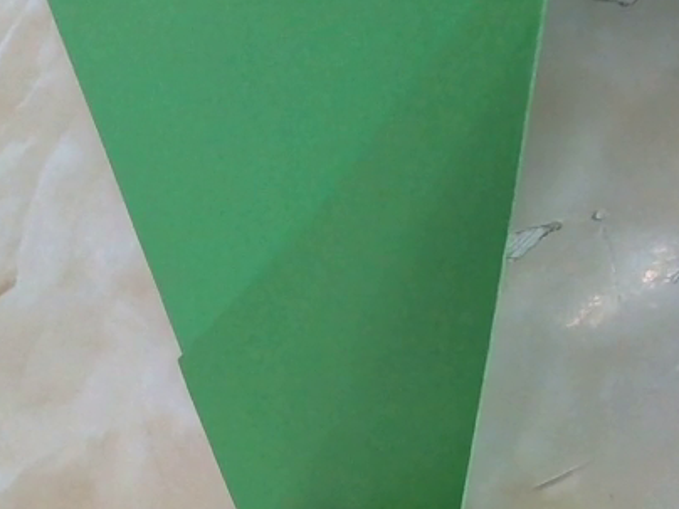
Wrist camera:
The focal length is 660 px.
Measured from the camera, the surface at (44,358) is 0.140 m away.
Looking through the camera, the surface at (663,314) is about 0.110 m away.
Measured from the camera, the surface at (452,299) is 0.102 m away.
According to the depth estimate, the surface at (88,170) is 0.146 m from the camera.
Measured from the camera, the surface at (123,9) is 0.146 m away.
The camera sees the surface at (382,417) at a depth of 0.103 m.
